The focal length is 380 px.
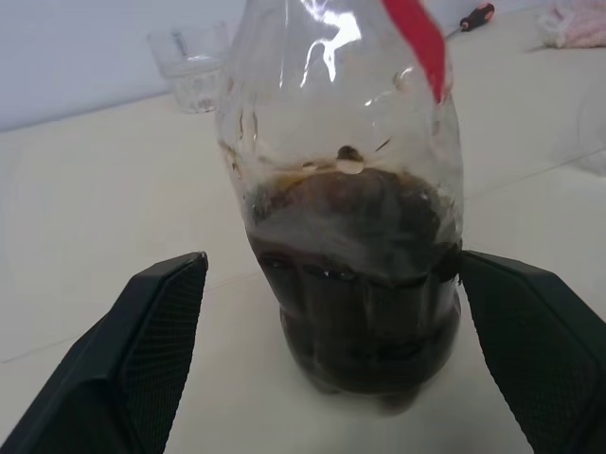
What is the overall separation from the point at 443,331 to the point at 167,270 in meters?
0.08

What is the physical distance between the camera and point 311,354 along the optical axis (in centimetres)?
12.2

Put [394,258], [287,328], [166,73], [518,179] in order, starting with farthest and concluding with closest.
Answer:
[166,73] → [518,179] → [287,328] → [394,258]

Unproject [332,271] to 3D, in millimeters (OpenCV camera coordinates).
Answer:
(9, 11, 96)

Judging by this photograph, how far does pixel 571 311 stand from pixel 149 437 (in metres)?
0.08

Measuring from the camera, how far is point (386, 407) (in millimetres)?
131

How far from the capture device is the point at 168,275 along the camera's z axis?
7.8 centimetres

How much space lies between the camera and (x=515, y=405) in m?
0.07

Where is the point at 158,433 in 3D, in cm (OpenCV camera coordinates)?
(-2.6, 3.8, 6.9)

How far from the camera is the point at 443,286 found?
3.94 inches

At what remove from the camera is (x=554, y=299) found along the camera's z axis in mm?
67

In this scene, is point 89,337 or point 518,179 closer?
point 89,337

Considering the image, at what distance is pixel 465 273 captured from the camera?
98 millimetres

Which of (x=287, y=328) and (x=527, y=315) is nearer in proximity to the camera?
(x=527, y=315)

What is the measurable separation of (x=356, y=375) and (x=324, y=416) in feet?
0.09

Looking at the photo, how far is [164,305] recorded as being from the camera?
0.07m

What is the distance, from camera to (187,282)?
0.280 feet

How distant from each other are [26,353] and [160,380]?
0.17 metres

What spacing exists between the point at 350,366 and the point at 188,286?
0.198 feet

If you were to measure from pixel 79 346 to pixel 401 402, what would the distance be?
4.25 inches

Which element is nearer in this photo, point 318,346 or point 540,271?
point 540,271

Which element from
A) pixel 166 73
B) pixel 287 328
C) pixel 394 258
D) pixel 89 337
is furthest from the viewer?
pixel 166 73

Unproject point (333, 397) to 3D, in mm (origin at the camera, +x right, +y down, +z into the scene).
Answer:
(13, 62, 137)
